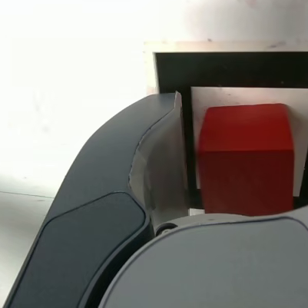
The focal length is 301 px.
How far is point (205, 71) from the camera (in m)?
0.15
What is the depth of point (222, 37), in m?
0.14
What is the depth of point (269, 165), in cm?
12.2
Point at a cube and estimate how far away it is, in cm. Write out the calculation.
Position in the image: (245, 159)
Edge pixels: (197, 162), (293, 158)
Size in pixels = √((293 − 197)² + (162 − 158)²) = 96 px
Actual size ≈ 3.9 cm
Distance from the camera = focal length × actual size / size in pixels = 301 × 3.9 / 96 = 12.2 cm
